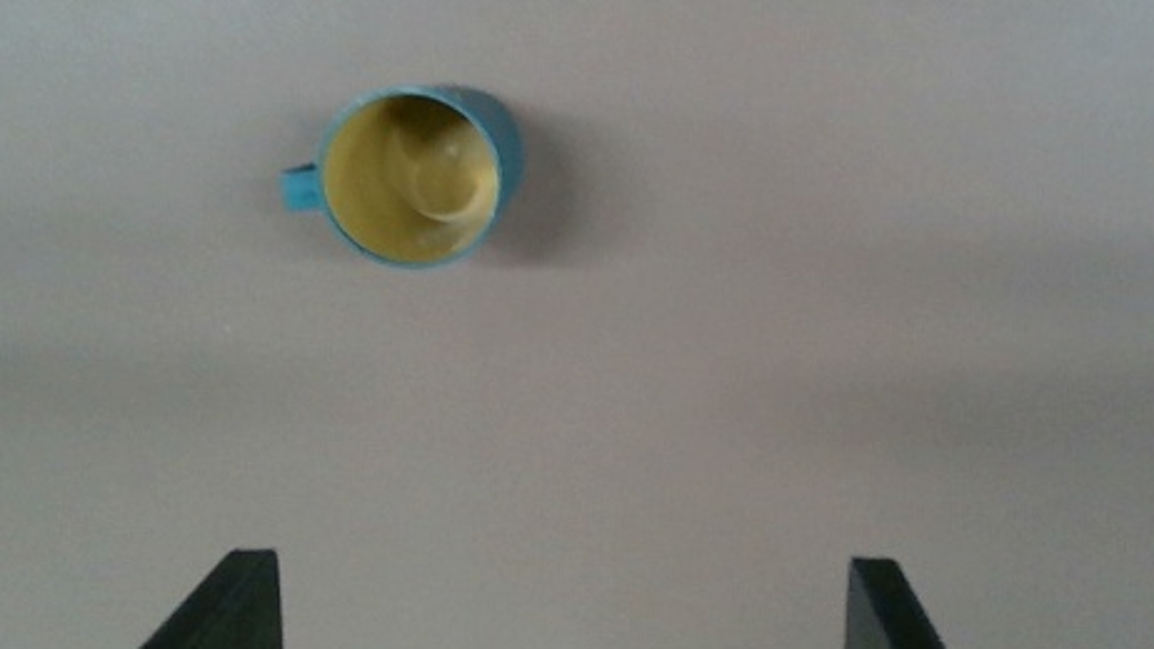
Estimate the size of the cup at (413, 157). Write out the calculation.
Real size ≈ 8.7 cm
Opposite edges: (359, 248), (456, 87)
Size in the image = √((456 − 359)² + (248 − 87)²) = 188 px
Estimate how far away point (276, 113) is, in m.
0.521
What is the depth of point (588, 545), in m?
0.565
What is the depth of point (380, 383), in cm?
54.9
